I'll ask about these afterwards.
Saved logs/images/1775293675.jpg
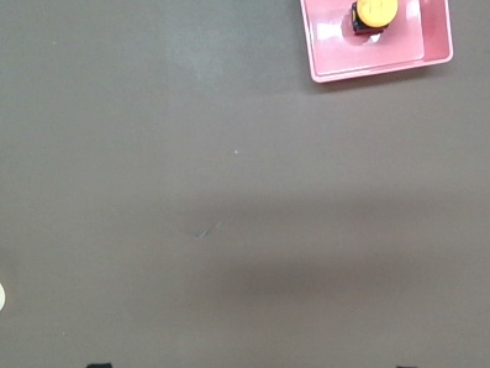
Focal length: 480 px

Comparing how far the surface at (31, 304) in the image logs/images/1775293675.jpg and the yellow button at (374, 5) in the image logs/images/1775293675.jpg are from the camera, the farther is the surface at (31, 304) in the image logs/images/1775293675.jpg.
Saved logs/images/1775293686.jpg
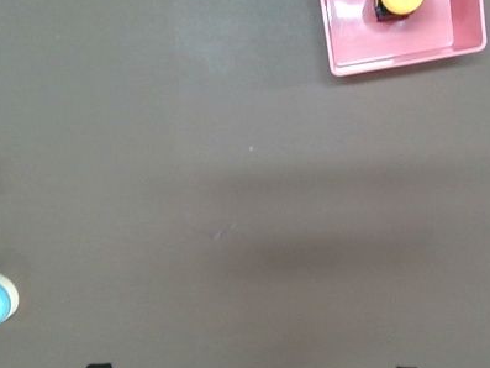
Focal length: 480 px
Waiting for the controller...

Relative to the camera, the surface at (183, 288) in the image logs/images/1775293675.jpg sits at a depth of 60 centimetres.
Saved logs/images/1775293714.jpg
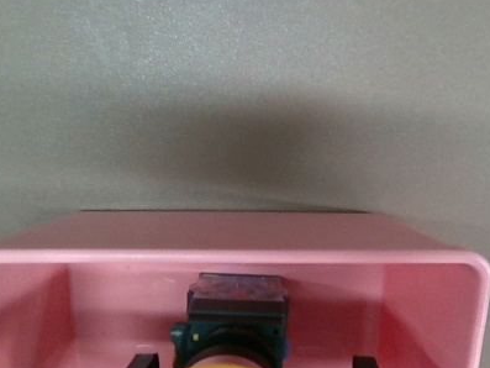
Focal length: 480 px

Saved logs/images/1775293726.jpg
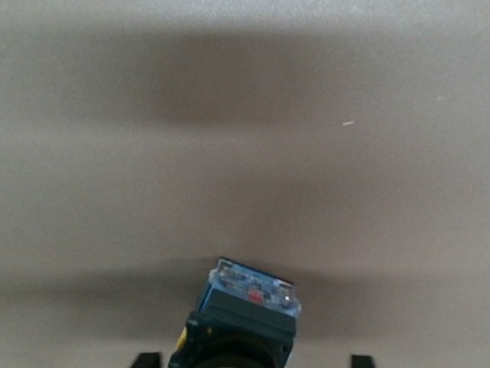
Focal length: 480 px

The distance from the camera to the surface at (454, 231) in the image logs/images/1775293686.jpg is 53 centimetres.
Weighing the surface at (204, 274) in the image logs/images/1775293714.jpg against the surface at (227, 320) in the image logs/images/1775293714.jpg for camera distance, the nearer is the surface at (227, 320) in the image logs/images/1775293714.jpg.
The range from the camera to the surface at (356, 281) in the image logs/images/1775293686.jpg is 55 centimetres.
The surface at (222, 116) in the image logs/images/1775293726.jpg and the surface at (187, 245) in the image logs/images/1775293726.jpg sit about 5 centimetres from each other.
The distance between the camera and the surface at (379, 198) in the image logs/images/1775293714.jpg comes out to 19 centimetres.
